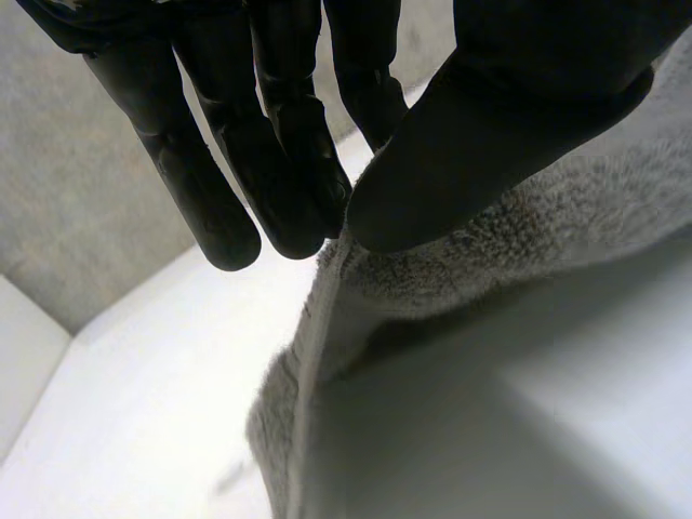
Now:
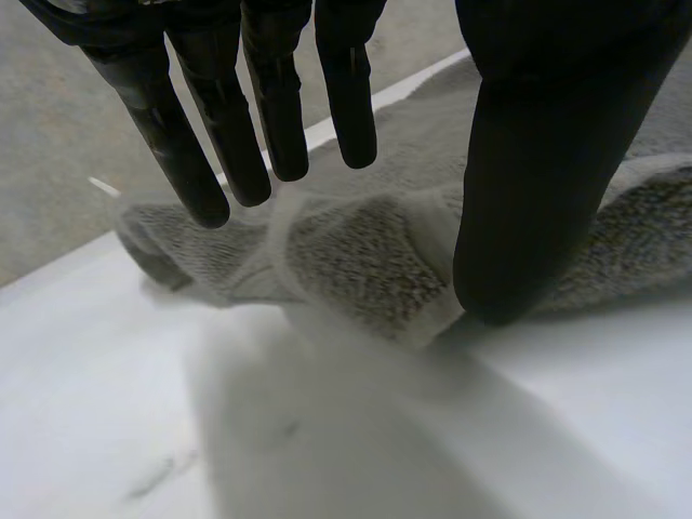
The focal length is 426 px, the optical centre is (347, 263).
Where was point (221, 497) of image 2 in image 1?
[274, 492]
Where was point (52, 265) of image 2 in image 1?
[147, 284]
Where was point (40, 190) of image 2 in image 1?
[130, 222]
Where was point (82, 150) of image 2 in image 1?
[159, 183]
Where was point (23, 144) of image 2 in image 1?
[113, 185]
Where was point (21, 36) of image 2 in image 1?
[102, 96]
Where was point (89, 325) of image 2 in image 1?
[180, 347]
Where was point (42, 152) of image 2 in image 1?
[128, 190]
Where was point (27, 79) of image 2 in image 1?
[110, 130]
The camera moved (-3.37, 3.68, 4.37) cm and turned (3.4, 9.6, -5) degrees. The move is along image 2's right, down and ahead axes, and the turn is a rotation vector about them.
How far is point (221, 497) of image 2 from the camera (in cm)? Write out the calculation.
Same point in image 1: (274, 492)
Lens distortion: small
With the camera's turn undone = (274, 492) rotated by (-3.4, -9.6, 5) degrees = (171, 527)
Disparity in x = 171 - 221 = -50 px
Pixels from centre = 171 - 347 = -176 px
Depth = (focal length * move right - pixels from centre * move ahead) / disparity = (426 * (-3.37) - (-176) * 4.37) / (-50) = (-1435.62 - (-769.12)) / (-50) = -666.5 / (-50) = 13.3 cm
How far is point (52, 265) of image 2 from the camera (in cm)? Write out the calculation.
Same point in image 1: (147, 284)
Lens distortion: small
With the camera's turn undone = (147, 284) rotated by (-3.4, -9.6, 5) degrees = (48, 290)
Disparity in y = 290 - 265 = 25 px
Pixels from centre = 290 - 263 = 27 px
Depth = (focal length * move down - pixels from centre * move ahead) / disparity = (426 * 3.68 - 27 * 4.37) / 25 = (1567.68 - 117.99) / 25 = 1449.69 / 25 = 58.0 cm
